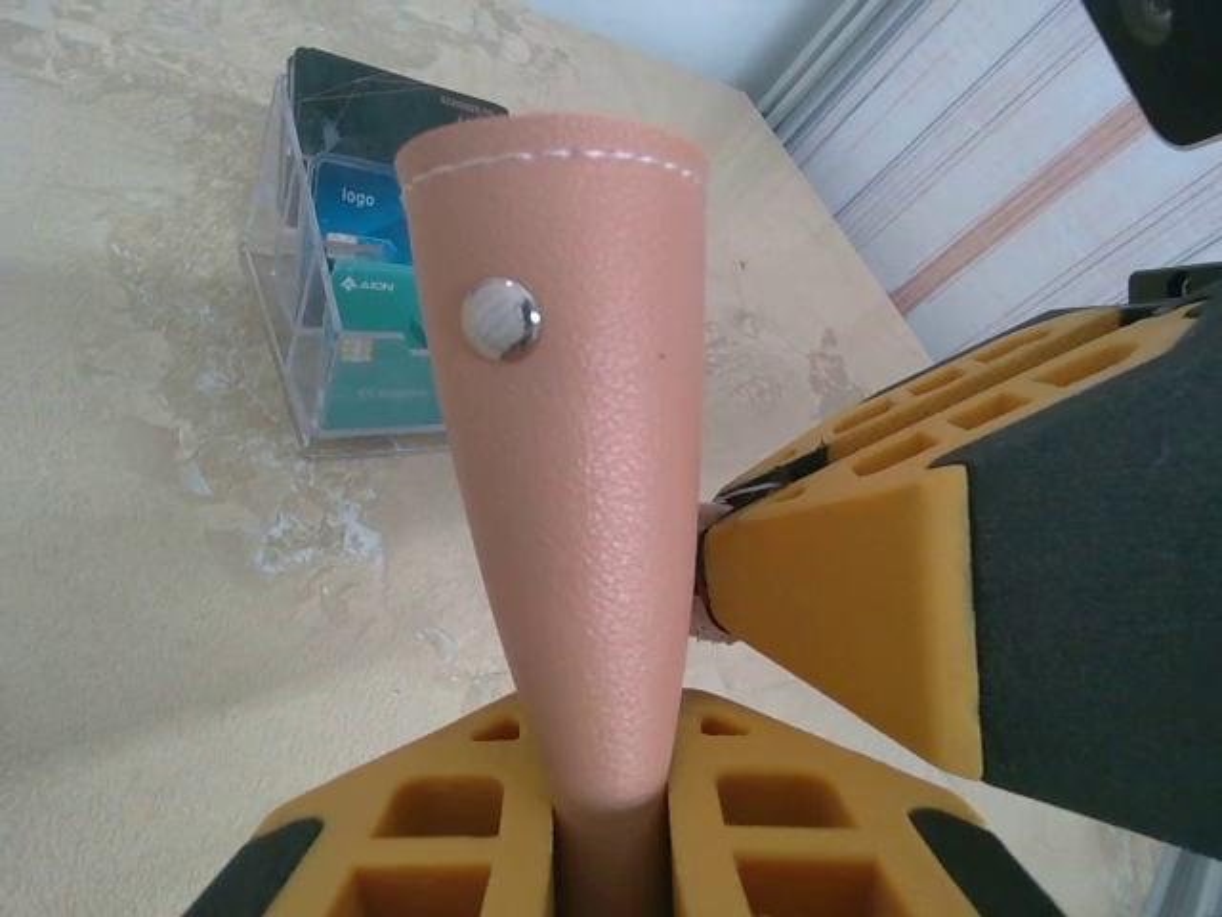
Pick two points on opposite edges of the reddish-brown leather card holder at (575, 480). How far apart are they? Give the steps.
Physical size ≈ 5.8 cm
Edge pixels: (551, 113), (551, 791)
Apparent size = 791 - 113 = 678 px
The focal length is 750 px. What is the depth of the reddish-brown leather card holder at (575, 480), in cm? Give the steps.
Depth = focal length · physical size / apparent size = 750 · 5.8 / 678 = 6.4 cm
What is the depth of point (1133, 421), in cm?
6.8
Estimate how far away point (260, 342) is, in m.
0.271
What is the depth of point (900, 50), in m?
0.725
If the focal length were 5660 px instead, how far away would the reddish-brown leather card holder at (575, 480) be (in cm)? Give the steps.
Depth = focal length · physical size / apparent size = 5660 · 5.8 / 678 = 48.4 cm
